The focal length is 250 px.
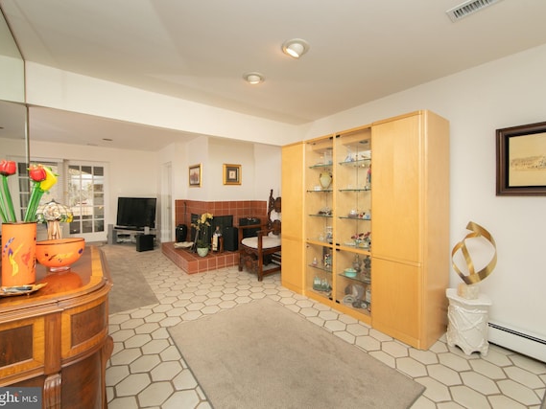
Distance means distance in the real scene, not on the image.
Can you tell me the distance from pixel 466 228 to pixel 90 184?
286 inches

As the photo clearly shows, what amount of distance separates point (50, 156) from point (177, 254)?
3.88 m

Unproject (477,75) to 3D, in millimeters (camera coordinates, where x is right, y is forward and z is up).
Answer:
(1757, 2121, 1111)

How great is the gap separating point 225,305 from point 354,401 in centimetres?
169

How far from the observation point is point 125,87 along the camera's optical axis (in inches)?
101

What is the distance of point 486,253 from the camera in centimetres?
211

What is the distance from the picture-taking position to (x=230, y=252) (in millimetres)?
4519

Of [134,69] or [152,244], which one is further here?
[152,244]

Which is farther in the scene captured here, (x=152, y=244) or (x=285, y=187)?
(x=152, y=244)

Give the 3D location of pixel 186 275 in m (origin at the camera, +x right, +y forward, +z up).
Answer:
(-1.30, 3.91, -1.08)

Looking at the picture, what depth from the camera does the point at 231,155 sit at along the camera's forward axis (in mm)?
4924

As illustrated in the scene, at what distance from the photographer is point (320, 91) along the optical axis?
104 inches

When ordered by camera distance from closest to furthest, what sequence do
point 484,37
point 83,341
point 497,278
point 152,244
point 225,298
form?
point 83,341
point 484,37
point 497,278
point 225,298
point 152,244

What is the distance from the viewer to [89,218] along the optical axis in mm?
6251

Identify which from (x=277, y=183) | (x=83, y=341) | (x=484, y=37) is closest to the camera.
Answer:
(x=83, y=341)

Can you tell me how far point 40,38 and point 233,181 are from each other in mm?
3291

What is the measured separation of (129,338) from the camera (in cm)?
225

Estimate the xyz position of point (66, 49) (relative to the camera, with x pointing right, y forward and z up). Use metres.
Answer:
(-1.56, 1.99, 1.18)

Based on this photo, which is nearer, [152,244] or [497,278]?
[497,278]

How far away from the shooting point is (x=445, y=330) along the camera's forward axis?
2.24m

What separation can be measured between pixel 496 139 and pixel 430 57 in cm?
86

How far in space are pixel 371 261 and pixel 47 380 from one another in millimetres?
2265

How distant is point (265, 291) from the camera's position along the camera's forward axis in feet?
10.7
